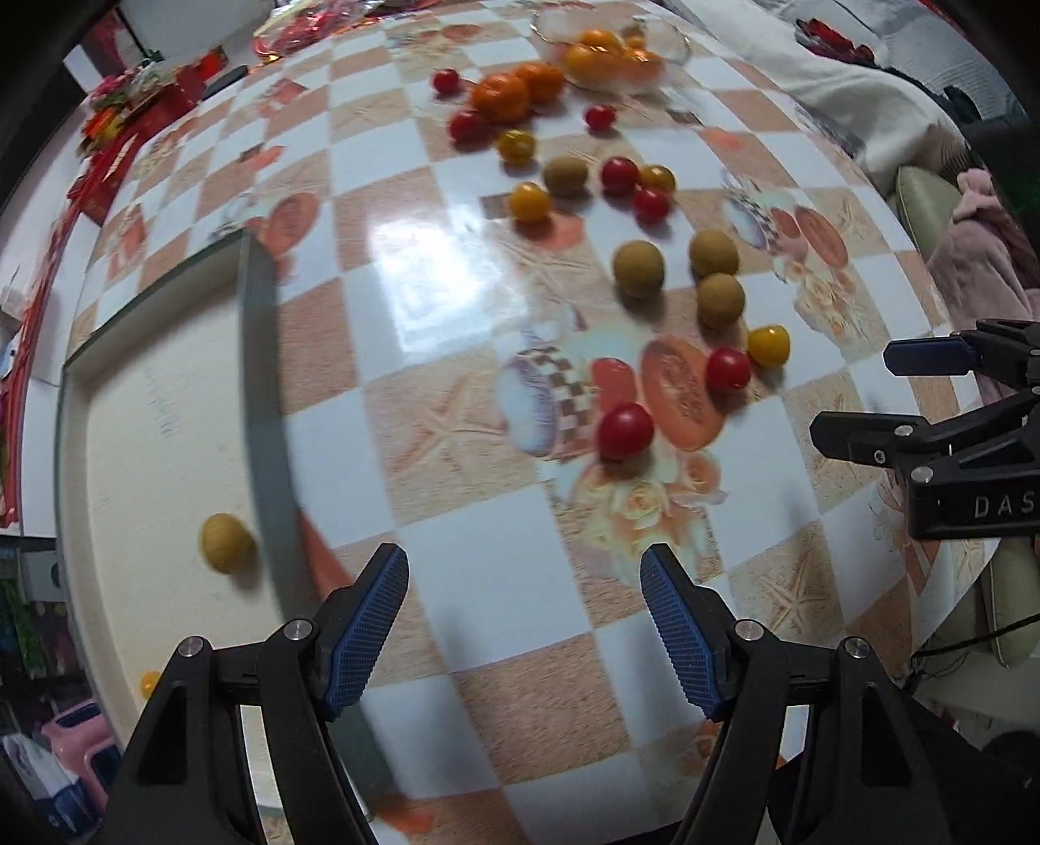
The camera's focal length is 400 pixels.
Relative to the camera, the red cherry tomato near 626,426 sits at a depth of 15 cm.
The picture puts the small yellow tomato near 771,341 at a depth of 16 cm.
